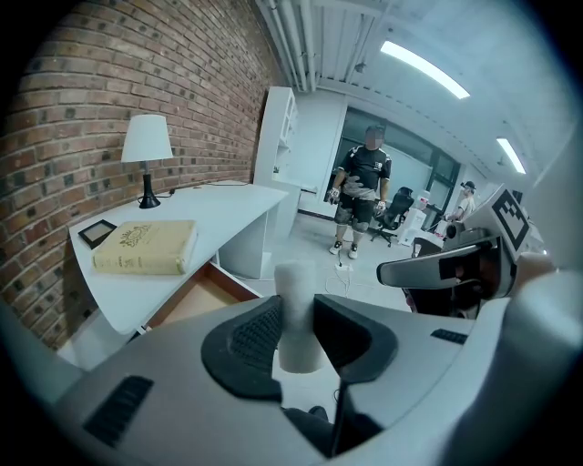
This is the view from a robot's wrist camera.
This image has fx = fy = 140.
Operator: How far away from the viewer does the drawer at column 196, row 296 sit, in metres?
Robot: 0.402m
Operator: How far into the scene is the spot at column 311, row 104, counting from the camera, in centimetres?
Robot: 217.4cm
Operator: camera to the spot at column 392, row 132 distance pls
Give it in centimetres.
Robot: 238.6cm
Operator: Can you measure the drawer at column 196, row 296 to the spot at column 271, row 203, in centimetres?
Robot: 58.3cm
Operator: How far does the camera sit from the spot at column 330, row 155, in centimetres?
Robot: 255.6cm
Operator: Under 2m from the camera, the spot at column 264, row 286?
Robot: yes
